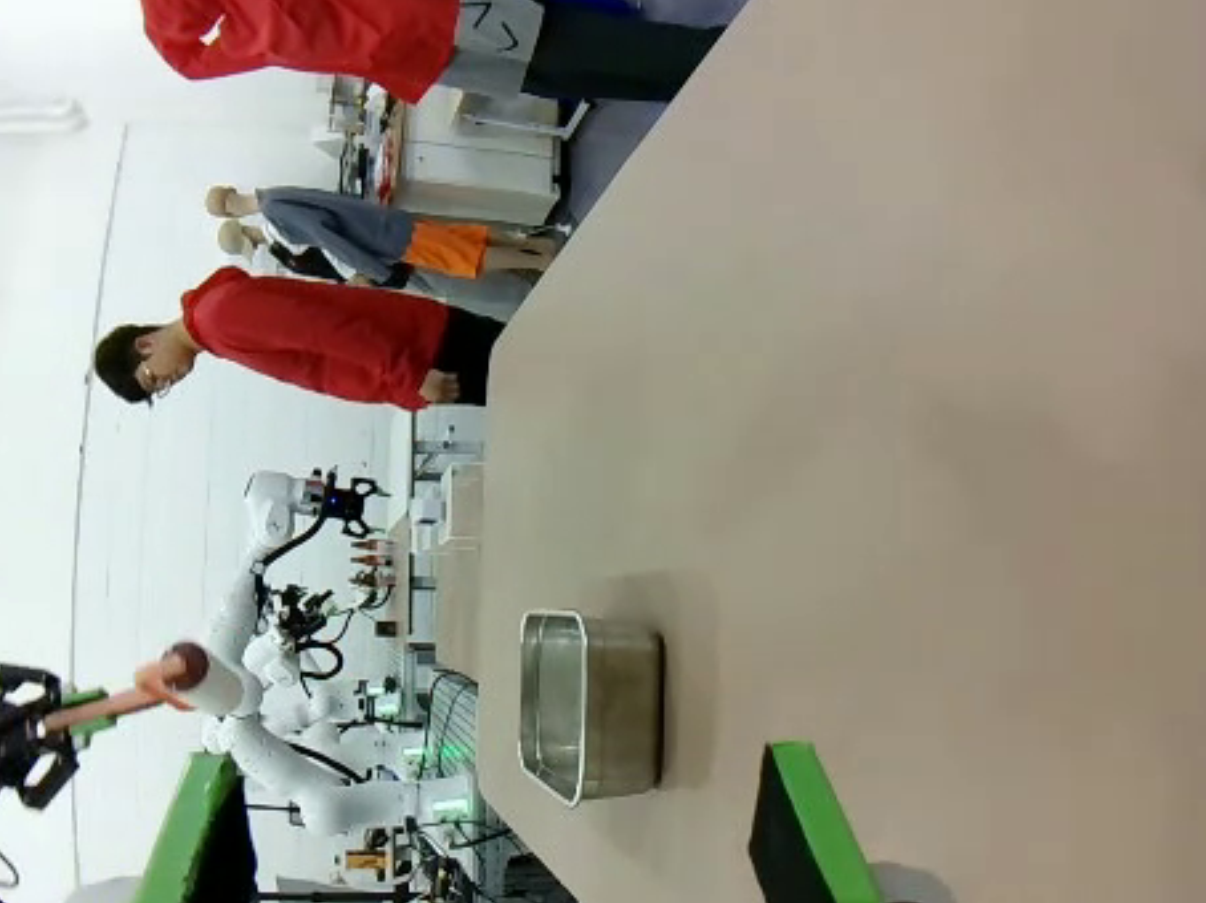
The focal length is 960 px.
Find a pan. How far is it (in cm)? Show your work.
Pixel: (588, 710)
Edge pixels: (591, 617), (591, 800)
Size in pixels = 800 − 617 = 183 px
Real size ≈ 11.4 cm
Distance from the camera = focal length × real size ÷ size in pixels = 960 × 11.4 ÷ 183 = 59.8 cm
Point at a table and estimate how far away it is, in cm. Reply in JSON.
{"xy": [944, 397], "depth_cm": 33.7}
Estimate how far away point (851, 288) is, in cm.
40.6
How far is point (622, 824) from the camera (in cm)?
66.9
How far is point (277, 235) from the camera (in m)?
4.064
